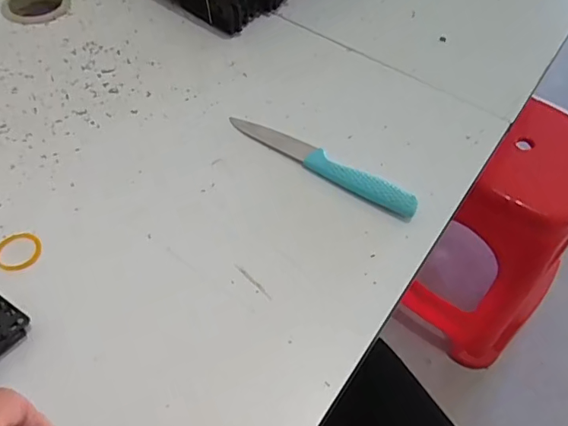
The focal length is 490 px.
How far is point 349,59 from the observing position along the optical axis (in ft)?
1.688

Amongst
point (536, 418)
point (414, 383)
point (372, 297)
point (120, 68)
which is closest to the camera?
point (372, 297)

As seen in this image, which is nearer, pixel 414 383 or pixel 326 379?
pixel 326 379

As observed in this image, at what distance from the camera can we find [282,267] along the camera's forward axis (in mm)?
366

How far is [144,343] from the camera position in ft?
1.089

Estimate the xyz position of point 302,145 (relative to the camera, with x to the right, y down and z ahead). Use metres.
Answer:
(0.016, -0.059, 0.431)

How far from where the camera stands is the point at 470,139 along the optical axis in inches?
17.58

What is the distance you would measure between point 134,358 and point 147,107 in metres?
0.239

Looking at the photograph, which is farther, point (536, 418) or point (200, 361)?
point (536, 418)

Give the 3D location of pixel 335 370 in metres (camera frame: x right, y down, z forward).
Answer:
(0.034, 0.103, 0.321)

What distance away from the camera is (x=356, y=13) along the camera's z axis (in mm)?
576

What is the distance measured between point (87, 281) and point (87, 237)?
3.8 cm

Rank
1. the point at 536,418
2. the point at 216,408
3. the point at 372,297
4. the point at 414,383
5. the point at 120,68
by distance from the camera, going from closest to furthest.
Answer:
the point at 216,408, the point at 372,297, the point at 120,68, the point at 414,383, the point at 536,418

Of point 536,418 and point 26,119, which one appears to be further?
point 536,418

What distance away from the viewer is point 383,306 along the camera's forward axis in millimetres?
350

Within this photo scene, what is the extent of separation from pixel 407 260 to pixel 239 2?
316 millimetres

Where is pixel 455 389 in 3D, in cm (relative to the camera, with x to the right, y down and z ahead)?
(38.7, 39.7, 109.8)

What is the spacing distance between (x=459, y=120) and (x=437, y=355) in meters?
0.791

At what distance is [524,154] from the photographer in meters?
0.869

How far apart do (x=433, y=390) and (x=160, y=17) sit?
939 mm

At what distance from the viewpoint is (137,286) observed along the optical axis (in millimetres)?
356

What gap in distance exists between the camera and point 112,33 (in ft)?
1.726

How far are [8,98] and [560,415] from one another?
1.173 metres
